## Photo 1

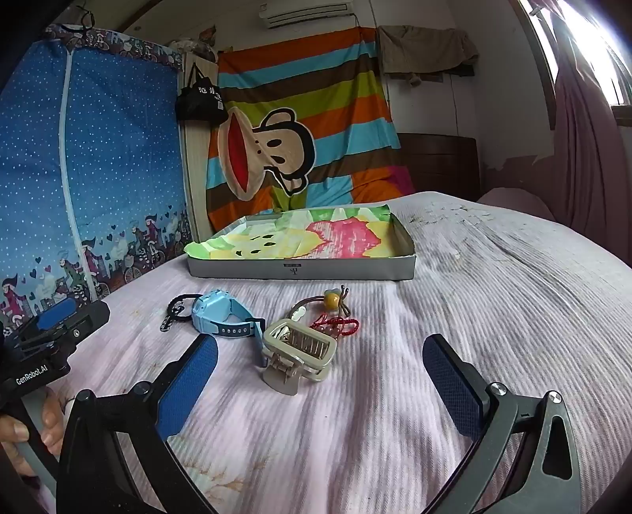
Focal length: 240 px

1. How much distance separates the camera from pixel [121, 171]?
Its depth is about 0.716 m.
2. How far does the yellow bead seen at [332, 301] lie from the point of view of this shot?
The camera is 0.249 m from the yellow bead seen at [332, 301].
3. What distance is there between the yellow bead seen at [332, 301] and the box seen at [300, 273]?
0.084 m
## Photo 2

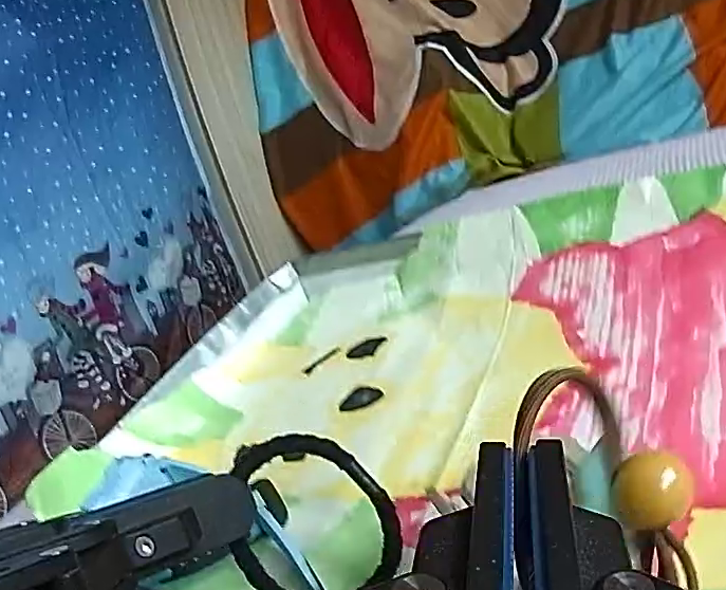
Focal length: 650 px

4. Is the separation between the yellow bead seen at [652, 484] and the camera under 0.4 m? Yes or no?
yes
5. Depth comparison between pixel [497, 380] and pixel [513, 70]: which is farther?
The more distant is pixel [513, 70].
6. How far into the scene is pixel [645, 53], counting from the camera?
Roughly 1.065 m from the viewpoint.
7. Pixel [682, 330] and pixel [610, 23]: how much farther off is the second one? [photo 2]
Depth difference is 0.891 m.
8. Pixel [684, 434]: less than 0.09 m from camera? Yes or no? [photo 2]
no
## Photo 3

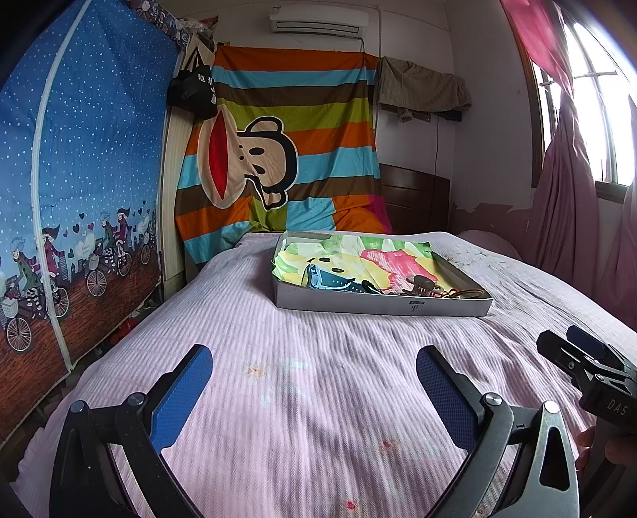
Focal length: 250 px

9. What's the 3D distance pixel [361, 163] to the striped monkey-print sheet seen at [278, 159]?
approx 0.544 m
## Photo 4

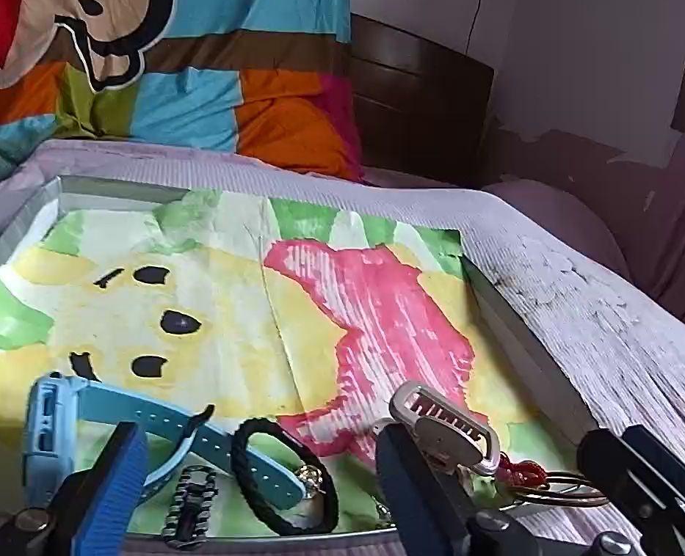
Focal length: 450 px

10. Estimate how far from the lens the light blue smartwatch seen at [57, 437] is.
It's 0.109 m away.
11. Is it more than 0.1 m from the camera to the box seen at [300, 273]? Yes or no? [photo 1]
yes
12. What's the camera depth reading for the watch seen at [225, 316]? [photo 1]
Close to 0.259 m.
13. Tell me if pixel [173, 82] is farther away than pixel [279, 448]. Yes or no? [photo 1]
yes
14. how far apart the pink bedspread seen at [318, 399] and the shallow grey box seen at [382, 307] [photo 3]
roughly 0.164 m
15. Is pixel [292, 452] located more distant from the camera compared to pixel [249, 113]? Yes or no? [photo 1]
no
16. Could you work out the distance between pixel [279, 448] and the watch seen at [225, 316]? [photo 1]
I'd say 0.167 m.
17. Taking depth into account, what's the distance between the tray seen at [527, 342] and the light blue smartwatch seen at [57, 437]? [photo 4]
About 0.310 m, straight-line.
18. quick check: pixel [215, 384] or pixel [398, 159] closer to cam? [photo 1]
Pixel [215, 384] is nearer the lens.
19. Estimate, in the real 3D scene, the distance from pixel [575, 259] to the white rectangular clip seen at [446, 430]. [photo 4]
approx 0.411 m
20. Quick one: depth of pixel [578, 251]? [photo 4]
It's roughly 1.007 m from the lens.
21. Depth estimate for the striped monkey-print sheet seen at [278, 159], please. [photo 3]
Looks like 1.432 m.
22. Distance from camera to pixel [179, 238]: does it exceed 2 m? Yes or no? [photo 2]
no
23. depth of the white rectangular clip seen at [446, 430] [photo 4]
About 0.177 m.
